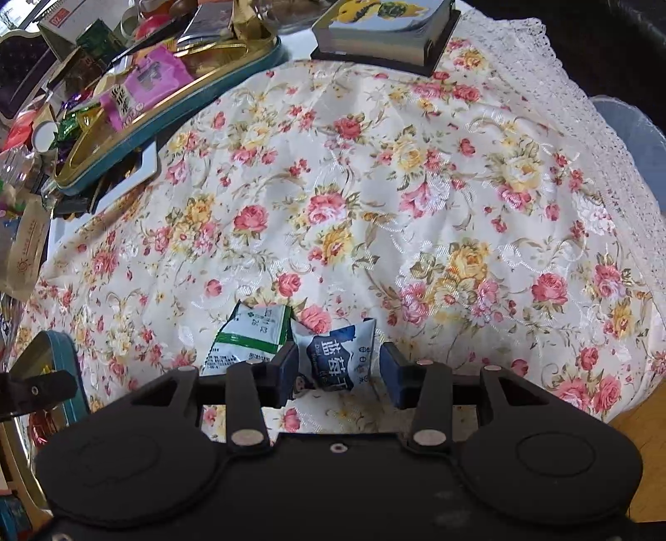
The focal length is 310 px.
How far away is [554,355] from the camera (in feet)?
0.51

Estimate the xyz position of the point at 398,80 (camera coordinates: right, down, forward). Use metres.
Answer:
(0.049, -0.165, 0.227)

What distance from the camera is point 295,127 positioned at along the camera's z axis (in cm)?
22.3

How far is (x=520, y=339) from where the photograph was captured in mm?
164

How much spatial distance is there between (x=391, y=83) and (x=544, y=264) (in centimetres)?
18.5

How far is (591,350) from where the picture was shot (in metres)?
0.15

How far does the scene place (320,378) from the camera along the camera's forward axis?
5.34 inches

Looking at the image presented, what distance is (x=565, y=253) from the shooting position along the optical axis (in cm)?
16.5

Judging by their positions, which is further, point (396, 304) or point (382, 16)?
point (382, 16)

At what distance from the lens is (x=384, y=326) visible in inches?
6.87

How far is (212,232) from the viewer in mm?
226

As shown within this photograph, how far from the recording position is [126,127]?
0.742 feet

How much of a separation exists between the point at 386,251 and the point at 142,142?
260mm

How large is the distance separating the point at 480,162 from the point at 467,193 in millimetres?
30

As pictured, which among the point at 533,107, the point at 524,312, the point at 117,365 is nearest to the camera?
the point at 524,312

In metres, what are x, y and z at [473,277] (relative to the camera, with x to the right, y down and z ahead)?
(0.081, 0.002, 0.179)

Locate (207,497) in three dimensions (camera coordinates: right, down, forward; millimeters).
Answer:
(-23, 38, 39)

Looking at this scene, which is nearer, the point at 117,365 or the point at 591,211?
the point at 591,211

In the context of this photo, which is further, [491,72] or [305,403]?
[491,72]

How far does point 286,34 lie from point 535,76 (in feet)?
0.91

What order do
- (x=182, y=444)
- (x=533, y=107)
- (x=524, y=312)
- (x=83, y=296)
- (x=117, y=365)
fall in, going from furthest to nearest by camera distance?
(x=83, y=296) > (x=117, y=365) > (x=533, y=107) > (x=524, y=312) > (x=182, y=444)

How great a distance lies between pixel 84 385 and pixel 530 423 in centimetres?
36.2

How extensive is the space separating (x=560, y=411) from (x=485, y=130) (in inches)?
8.28
